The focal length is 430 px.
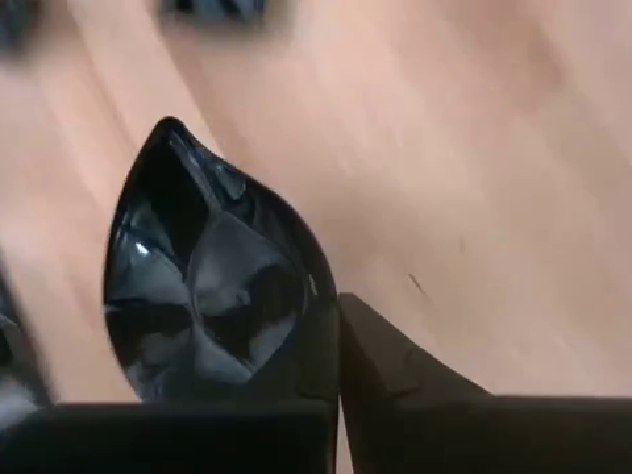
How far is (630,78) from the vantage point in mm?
153

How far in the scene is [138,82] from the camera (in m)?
0.231

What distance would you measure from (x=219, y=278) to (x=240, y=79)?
118mm

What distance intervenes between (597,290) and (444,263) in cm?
5.3

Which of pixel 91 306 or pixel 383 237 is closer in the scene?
pixel 383 237

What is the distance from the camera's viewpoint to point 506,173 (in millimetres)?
167

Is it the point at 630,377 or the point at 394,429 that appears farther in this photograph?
the point at 630,377

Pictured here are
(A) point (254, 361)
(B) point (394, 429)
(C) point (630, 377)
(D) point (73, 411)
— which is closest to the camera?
(D) point (73, 411)

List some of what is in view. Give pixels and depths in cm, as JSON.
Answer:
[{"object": "glossy black teardrop-shaped mini plate", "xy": [208, 296], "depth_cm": 13.3}]

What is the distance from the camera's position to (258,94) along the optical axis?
20.5 centimetres

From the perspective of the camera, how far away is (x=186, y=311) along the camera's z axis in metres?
0.137

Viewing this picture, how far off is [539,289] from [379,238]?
0.063m

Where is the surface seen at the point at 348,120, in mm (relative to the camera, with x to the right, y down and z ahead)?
(14, -51, 190)

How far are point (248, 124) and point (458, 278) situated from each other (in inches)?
4.72

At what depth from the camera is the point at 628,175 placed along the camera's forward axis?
0.505 ft

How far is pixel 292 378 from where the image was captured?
0.064 meters

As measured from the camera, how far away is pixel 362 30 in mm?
186

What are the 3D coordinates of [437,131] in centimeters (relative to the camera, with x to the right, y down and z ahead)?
(4.9, -4.3, 17.6)
